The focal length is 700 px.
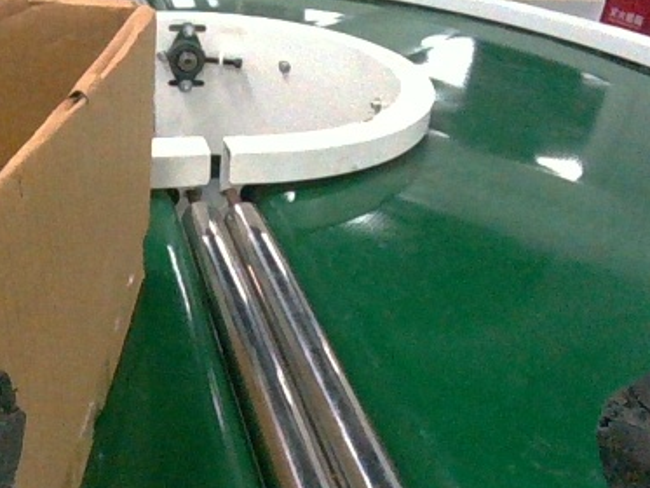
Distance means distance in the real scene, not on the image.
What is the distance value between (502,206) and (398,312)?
23.3cm

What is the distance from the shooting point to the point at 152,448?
14.68 inches

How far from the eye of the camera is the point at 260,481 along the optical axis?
1.211 ft

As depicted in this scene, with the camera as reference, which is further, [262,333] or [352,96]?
[352,96]

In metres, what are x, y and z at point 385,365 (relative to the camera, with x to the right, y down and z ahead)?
(0.038, 0.079, 0.462)

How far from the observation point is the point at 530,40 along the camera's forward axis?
4.241 feet

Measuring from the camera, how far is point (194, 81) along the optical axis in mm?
1087

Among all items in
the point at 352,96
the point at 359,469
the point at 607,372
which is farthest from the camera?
the point at 352,96

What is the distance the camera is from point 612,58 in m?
1.247

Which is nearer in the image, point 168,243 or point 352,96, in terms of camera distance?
point 168,243

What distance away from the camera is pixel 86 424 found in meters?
0.343

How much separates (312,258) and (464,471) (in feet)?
0.739

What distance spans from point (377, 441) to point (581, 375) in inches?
6.55

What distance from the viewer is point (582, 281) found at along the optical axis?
0.594 m

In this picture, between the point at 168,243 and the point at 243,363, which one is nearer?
the point at 243,363

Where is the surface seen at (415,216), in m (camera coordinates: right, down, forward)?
(0.081, -0.025, 0.657)

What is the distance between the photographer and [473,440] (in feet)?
1.358

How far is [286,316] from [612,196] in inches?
16.85

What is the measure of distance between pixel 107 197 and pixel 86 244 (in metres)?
0.037

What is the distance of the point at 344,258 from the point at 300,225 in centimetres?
6.0

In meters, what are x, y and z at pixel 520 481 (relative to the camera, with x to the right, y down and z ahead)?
(0.104, 0.129, 0.391)

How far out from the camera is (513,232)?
652 millimetres

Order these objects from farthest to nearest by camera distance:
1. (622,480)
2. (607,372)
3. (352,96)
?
(352,96)
(607,372)
(622,480)
